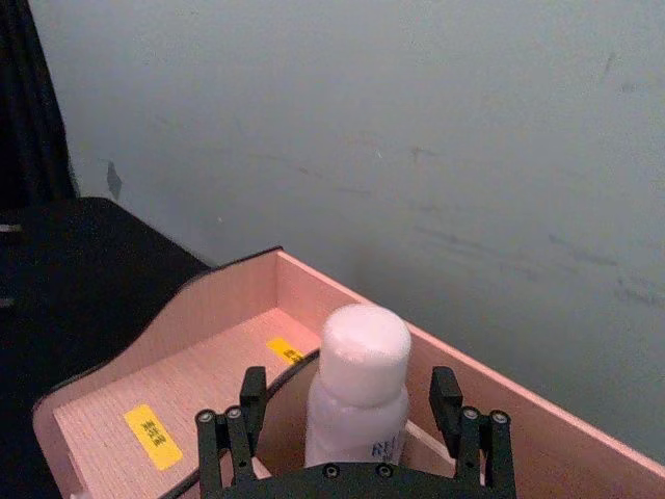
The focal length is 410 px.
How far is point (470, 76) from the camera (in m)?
0.262
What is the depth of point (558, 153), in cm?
24.2
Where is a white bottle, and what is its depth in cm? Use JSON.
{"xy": [358, 397], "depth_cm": 15.4}
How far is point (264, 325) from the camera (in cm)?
33.0
